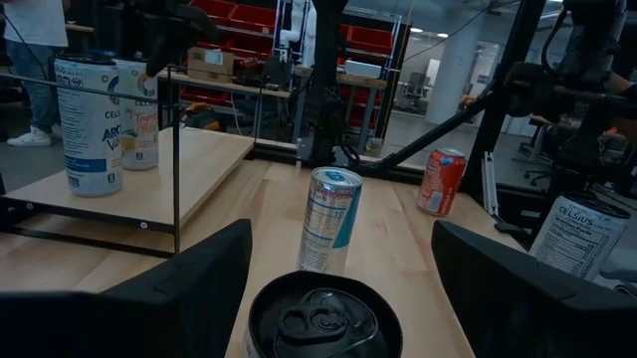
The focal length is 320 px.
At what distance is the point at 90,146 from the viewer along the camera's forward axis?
0.356 metres

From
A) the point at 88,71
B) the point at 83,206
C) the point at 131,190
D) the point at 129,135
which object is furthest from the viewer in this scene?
the point at 129,135

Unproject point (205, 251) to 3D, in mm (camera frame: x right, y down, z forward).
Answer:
(-28, 17, 78)

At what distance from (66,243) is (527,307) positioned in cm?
44.6

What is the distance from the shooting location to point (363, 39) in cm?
347.2

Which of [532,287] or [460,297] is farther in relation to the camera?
[460,297]

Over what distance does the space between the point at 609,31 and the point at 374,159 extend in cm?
49.7

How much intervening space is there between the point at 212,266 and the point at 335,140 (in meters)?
0.692

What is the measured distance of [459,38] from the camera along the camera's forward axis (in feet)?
13.788

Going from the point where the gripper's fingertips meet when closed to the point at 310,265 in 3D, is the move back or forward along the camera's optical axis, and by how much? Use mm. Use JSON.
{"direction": "forward", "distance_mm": 234}

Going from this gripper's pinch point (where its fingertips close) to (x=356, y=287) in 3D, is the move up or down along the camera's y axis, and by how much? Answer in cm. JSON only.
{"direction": "down", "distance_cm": 2.5}

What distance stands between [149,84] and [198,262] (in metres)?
0.444

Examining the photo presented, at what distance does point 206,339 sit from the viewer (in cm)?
7.1

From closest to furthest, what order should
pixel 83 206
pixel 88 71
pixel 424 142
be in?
1. pixel 88 71
2. pixel 83 206
3. pixel 424 142

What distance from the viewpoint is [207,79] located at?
2.926m

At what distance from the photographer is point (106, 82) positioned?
34.3cm

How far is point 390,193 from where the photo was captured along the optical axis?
0.688m

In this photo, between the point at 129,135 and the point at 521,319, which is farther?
the point at 129,135

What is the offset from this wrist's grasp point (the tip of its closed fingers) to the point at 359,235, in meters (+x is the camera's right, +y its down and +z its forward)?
(0.050, 0.062, 0.387)

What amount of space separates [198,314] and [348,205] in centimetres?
25.4

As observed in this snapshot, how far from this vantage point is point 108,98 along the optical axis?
0.350m

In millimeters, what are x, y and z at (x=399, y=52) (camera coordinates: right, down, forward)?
(868, -1435, 3536)

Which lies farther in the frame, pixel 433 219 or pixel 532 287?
pixel 433 219

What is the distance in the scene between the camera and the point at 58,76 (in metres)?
0.324

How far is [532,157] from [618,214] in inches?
185.94

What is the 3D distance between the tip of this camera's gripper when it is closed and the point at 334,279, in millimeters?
34

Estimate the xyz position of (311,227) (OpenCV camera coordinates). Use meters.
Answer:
(-0.010, 0.046, 0.329)
